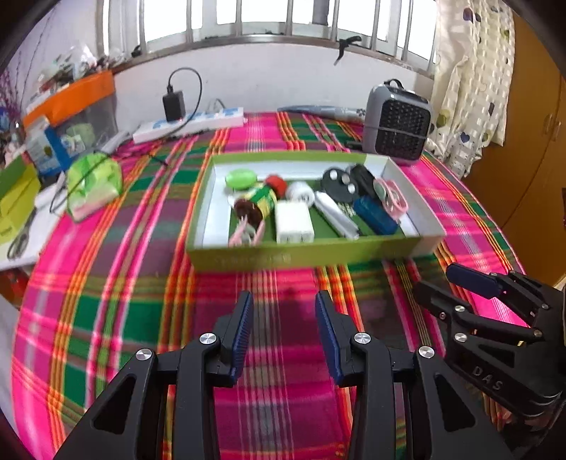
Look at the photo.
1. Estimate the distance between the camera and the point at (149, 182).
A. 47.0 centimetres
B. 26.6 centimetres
B
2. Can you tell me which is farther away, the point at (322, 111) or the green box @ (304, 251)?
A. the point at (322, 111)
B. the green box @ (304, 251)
A
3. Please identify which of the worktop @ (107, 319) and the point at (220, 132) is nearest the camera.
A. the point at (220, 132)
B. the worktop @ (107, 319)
B
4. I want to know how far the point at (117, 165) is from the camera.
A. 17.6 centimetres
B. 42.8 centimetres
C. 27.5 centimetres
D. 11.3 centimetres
C
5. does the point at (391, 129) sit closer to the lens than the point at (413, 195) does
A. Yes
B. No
B
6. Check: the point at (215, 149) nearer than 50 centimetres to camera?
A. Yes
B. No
A
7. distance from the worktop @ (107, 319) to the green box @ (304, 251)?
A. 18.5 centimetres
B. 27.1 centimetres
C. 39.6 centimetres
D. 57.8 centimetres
A
